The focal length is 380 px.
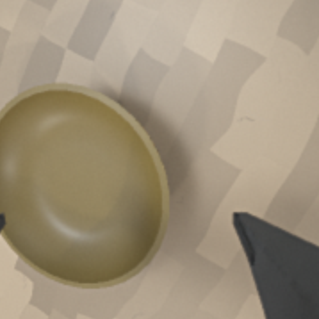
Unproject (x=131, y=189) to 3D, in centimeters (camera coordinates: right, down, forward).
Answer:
(-1.3, 1.4, 18.1)

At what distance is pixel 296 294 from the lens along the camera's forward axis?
7.0 centimetres

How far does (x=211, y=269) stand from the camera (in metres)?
0.18

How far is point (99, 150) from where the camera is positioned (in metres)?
0.18

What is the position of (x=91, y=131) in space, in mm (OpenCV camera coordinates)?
(-32, -13, 179)

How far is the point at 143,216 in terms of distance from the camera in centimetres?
17.8

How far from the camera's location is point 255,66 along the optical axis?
0.16 meters

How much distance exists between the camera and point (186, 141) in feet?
0.56

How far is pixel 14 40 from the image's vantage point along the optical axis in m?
0.18

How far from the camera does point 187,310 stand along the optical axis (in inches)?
7.58

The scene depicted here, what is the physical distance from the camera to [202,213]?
17.8 cm
